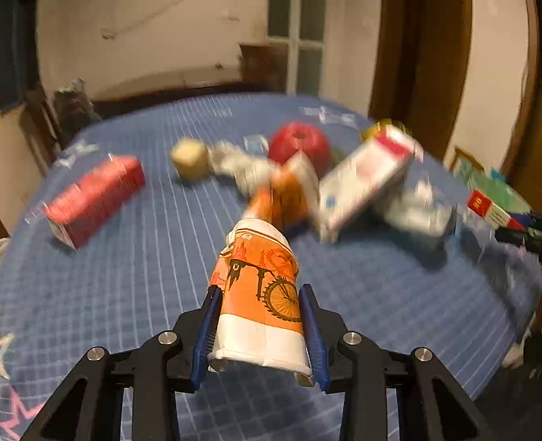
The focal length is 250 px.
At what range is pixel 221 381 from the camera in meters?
0.131

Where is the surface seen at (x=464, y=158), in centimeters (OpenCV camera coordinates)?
(120.2, -39.5, 114.2)

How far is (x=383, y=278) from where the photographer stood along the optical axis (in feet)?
0.670

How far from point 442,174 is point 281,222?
373 mm

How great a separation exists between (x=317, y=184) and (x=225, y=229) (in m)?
0.101

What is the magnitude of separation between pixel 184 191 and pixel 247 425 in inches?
10.13

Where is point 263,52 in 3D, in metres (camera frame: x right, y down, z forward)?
(-0.044, -1.370, 1.670)

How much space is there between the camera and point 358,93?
6.475ft

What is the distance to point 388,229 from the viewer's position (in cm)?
25.5

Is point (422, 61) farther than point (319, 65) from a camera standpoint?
No

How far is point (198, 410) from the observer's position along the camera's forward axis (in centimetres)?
11.4

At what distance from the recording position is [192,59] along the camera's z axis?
1683mm

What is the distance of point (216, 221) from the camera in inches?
9.84

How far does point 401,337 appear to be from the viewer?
0.523 ft

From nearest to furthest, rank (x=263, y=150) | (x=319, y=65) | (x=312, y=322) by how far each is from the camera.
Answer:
(x=312, y=322) < (x=263, y=150) < (x=319, y=65)

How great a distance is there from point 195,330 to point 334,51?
8.815 ft

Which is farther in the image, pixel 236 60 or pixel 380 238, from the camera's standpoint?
pixel 236 60

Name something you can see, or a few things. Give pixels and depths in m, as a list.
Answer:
- crumpled paper cup [260,296]: 0.097 m
